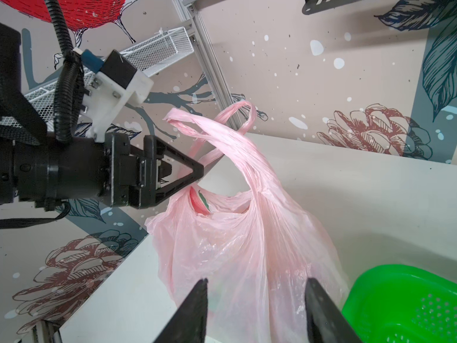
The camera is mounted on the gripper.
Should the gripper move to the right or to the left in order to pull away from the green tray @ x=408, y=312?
Left.
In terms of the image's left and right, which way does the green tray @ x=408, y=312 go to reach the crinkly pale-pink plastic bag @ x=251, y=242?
Left.
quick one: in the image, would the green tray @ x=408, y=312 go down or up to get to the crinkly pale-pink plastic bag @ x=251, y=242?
Up.
